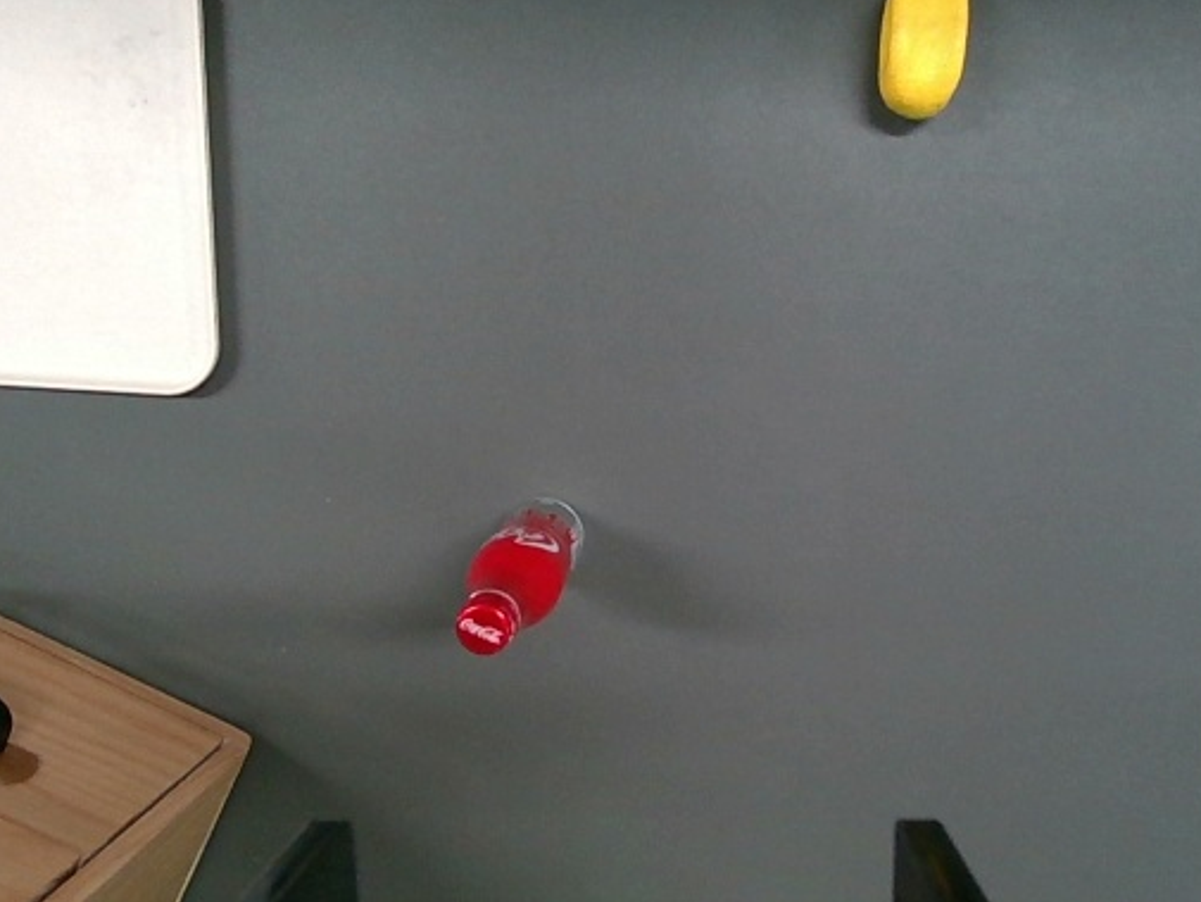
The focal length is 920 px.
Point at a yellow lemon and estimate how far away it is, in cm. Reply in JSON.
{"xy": [928, 32], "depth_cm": 50.8}
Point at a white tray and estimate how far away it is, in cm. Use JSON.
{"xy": [46, 170], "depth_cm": 56.9}
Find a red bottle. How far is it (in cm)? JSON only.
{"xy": [517, 577], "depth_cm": 48.7}
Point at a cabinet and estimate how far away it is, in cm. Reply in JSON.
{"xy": [70, 786], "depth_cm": 53.0}
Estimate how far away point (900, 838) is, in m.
0.138
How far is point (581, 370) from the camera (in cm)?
59.9
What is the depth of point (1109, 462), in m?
0.612
